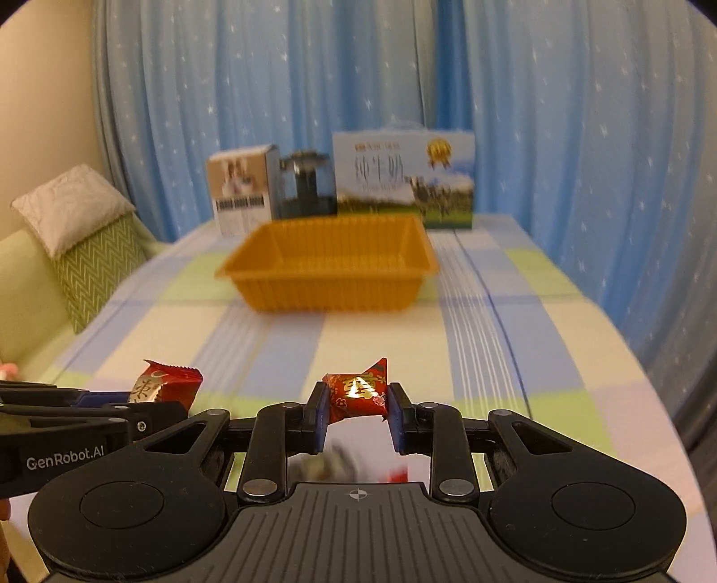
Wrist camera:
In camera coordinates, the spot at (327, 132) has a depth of 86 centimetres.
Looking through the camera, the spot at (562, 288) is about 44 centimetres away.
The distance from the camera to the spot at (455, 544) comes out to 4 centimetres.
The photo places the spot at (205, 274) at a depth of 55 centimetres.
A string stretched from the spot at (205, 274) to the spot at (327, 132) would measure 57 centimetres.
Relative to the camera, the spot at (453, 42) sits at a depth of 61 centimetres.
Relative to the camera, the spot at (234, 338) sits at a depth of 40 centimetres.
